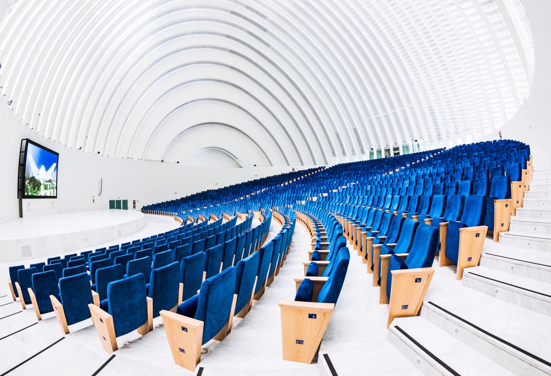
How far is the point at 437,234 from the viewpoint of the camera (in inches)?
81.5

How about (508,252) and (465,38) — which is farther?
(465,38)

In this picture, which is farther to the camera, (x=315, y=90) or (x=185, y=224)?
(x=315, y=90)

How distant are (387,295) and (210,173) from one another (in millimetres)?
22169

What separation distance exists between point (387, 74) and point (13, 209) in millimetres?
18410

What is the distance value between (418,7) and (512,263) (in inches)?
596

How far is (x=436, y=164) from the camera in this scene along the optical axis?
8914 millimetres

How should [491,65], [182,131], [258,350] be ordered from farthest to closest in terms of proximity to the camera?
[182,131] → [491,65] → [258,350]

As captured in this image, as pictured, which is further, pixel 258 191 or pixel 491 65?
pixel 258 191

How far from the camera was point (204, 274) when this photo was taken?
2920 millimetres

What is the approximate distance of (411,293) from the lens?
5.83ft

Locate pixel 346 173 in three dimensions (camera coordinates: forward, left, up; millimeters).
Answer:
(14016, -3333, 682)

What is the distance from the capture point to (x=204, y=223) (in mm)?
8219

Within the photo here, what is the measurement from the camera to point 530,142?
941 centimetres

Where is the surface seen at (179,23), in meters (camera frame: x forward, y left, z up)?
(19.23, 6.16, 10.54)

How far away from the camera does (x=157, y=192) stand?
2094 centimetres

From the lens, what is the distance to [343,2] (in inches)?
616

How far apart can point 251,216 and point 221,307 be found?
621 cm

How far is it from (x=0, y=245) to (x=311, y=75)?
66.5 feet

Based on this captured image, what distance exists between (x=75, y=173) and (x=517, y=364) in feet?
52.4

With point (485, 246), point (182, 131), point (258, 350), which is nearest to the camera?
point (258, 350)

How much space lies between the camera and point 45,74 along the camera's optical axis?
10.7 metres

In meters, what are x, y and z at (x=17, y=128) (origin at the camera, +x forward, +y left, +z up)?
(8.82, 7.59, 1.76)
